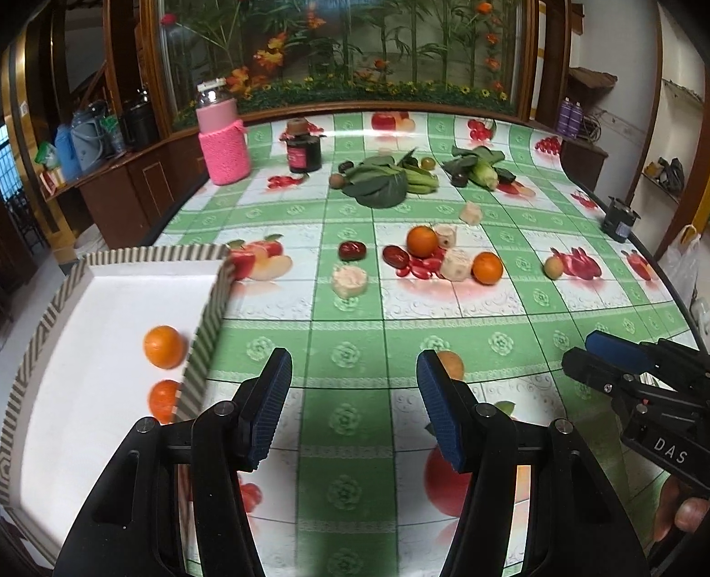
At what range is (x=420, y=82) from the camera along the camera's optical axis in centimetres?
102.1

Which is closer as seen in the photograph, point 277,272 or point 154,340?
point 154,340

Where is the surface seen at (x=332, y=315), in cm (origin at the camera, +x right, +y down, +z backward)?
(-1.8, 2.2, -22.9)

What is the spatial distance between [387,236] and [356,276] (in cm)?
8.5

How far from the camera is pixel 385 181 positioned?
0.351 meters

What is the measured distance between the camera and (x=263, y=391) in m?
0.087

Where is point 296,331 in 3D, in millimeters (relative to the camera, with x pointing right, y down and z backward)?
(-47, 34, -219)

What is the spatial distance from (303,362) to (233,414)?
127 millimetres

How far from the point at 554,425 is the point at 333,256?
24.5 cm

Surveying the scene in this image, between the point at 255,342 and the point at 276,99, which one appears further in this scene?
the point at 276,99

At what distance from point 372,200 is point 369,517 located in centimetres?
33.7

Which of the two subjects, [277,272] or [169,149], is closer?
[277,272]

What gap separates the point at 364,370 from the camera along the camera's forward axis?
194 mm

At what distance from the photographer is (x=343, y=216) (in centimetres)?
33.3

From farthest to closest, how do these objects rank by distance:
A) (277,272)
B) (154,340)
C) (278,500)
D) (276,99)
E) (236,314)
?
(276,99), (277,272), (236,314), (154,340), (278,500)

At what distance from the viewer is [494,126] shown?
48.2 centimetres

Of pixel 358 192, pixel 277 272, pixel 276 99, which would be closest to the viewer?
pixel 277 272

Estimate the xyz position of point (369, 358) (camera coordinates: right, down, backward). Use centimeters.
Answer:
(1.0, 5.1, -20.1)

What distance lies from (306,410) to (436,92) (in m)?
1.401

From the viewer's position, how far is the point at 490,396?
6.78 inches

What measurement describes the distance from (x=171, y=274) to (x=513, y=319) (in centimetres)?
34.0

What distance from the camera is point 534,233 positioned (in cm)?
31.5

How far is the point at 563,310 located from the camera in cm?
22.4
